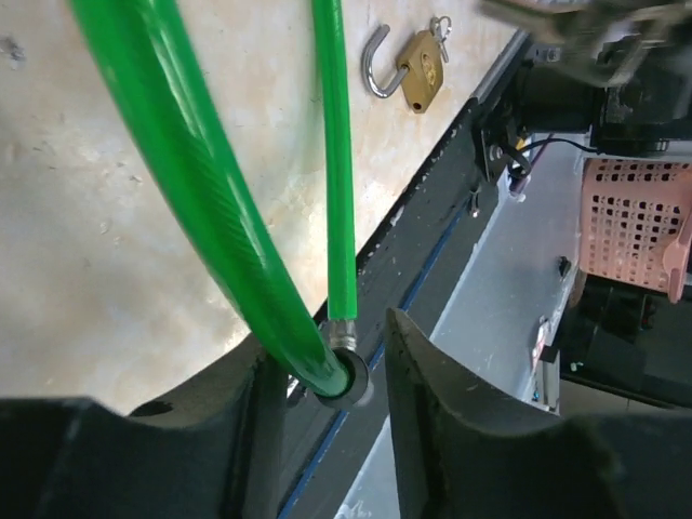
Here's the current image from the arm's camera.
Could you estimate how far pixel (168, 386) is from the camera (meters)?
It's roughly 0.178 m from the lens.
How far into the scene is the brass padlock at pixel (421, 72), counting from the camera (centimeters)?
That's 27.7 cm.
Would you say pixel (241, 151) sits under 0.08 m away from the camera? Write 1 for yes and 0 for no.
0
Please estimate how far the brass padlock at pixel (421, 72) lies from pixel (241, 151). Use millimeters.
~142 mm
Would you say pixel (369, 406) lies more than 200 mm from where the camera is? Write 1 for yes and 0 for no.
1
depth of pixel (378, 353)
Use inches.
Maybe 12.0 in.
